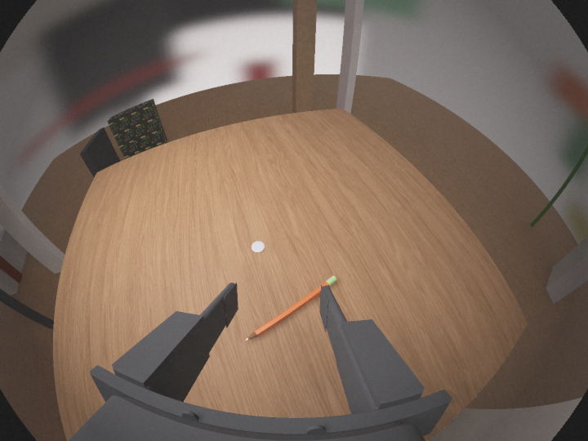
how far away is pixel [309, 332] from the camera in this shot
A rough figure will do.
Answer:
0.23m
From where this photo was taken, how far away is pixel [278, 318]? A rough figure will do.
Answer:
0.23m
The coin located at [257, 247] — depth? A rough figure will do.
Answer:
0.30m
How far into the scene is pixel [415, 223], counting from the camera? A rough figure will do.
Answer:
0.33m
Quick one: depth of the pencil located at [291, 309]? A rough figure will do.
Answer:
0.24m
How much greater is the camera distance to pixel [312, 214] than to pixel [272, 309]? A rough figure will do.
Answer:
0.10m
Depth to pixel [393, 282], please. A rough figure will do.
Answer:
0.27m
